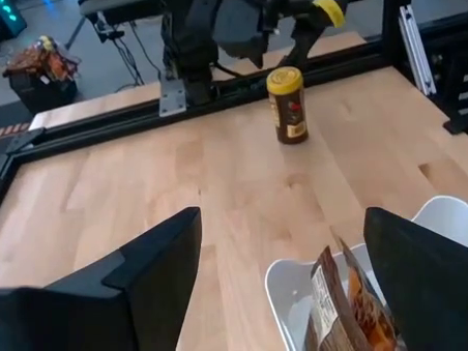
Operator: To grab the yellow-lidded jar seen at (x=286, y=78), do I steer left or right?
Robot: right
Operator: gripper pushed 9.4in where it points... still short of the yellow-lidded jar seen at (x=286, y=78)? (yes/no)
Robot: yes
